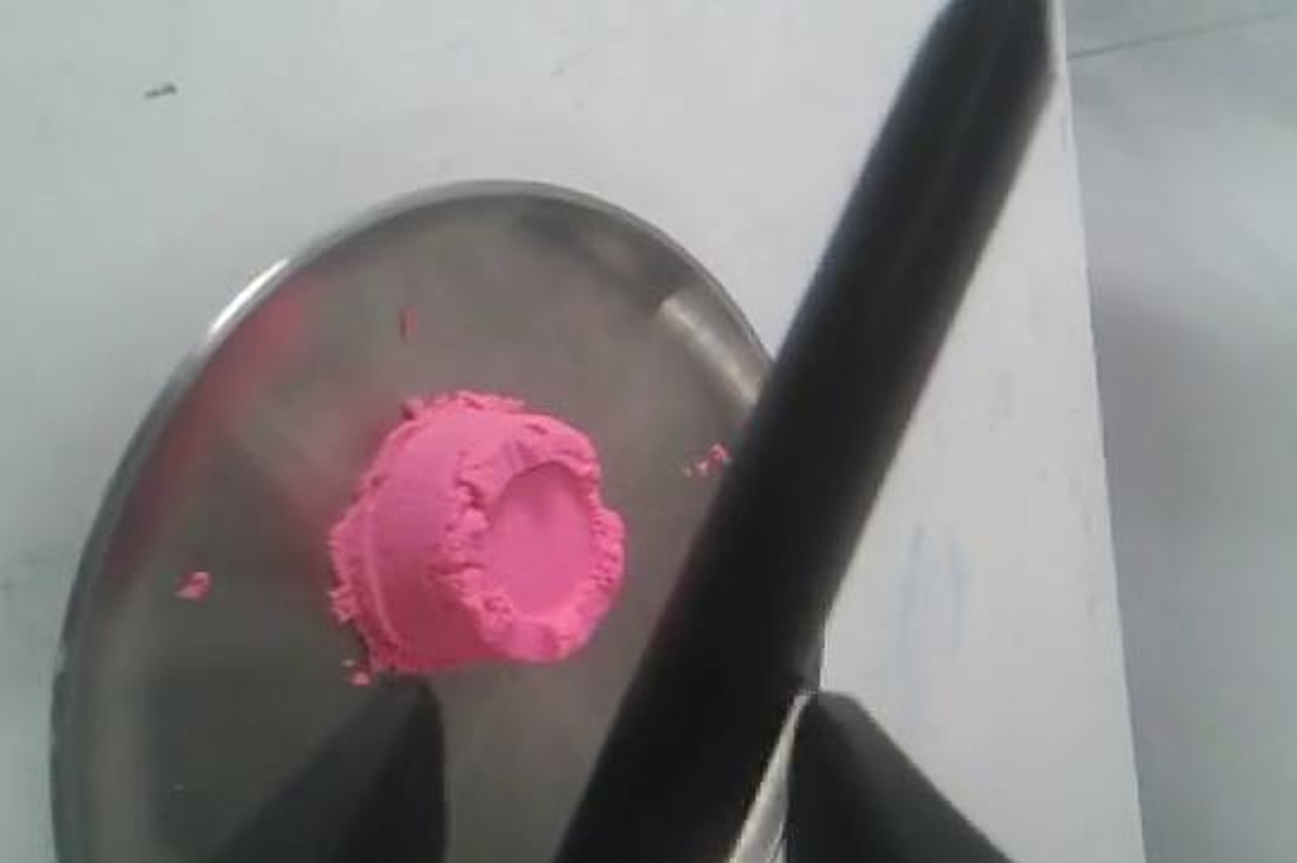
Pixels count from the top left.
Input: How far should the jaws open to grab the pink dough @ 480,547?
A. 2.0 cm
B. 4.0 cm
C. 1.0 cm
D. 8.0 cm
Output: D
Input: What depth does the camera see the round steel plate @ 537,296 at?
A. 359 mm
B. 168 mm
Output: A
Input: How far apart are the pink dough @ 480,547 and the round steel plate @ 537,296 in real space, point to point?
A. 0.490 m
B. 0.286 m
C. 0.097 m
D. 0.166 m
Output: C
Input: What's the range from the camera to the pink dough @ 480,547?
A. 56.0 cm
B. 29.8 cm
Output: B
